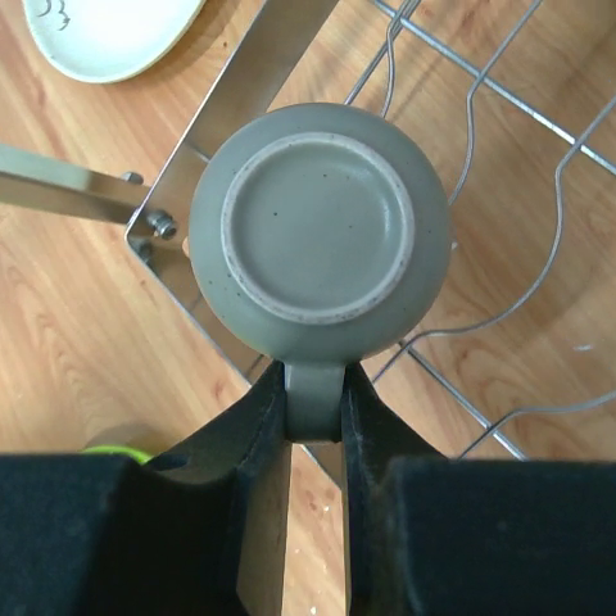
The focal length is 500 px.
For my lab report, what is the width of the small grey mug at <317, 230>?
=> 56 mm
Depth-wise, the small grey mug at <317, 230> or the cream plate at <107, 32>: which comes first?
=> the small grey mug
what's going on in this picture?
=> a gripper is holding an upside-down grey mug by its handle above a metal wire rack on a wood-look surface, with part of a pale dish in the top left corner.
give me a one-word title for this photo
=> mug
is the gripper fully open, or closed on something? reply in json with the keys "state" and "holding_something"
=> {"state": "closed", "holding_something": true}
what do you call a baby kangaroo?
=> a baby kangaroo is called a joey.
